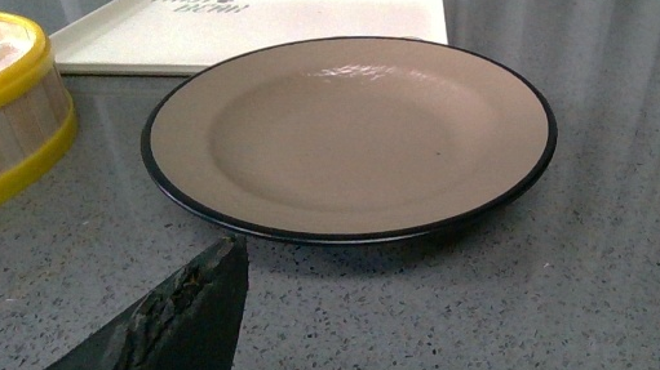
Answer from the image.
**Question:** Say right or left: where are the gripper jaws relative to the plate located at (355, 138) in the photo?
**Answer:** right

**Question:** Which side of the image would the steamer basket located at (34, 125) move toward on its way to the plate located at (355, 138), the left or the right?
**Answer:** right

**Question:** Is a 10 cm forward movement of the gripper going to overshoot the steamer basket located at (34, 125) with the fingertips? True or false?
**Answer:** False.

